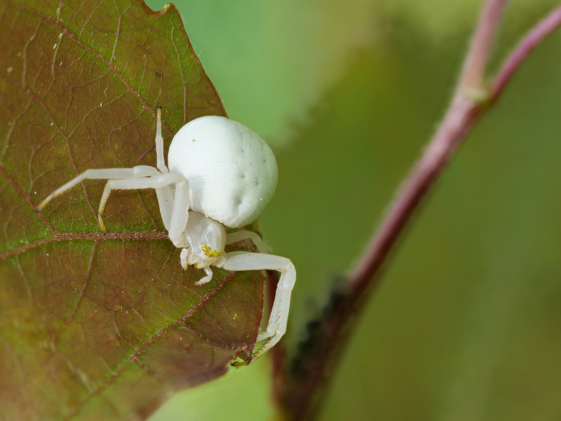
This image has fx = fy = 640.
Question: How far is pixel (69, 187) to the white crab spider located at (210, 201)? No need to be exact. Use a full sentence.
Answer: The distance from pixel (69, 187) to the white crab spider located at (210, 201) is 1 centimetre.

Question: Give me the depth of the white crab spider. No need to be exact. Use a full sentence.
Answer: Judging by eye, the white crab spider is 4 centimetres from the camera.

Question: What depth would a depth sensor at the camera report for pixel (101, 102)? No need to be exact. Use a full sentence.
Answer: Measured from the camera, pixel (101, 102) is 4 centimetres away.

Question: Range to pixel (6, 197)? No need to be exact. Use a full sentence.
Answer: The range from the camera to pixel (6, 197) is 3 centimetres.

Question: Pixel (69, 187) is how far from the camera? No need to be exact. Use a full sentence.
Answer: The estimated depth of pixel (69, 187) from the camera is 3 centimetres.

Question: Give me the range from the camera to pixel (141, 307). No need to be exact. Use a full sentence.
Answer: In camera coordinates, pixel (141, 307) has a depth of 4 centimetres.

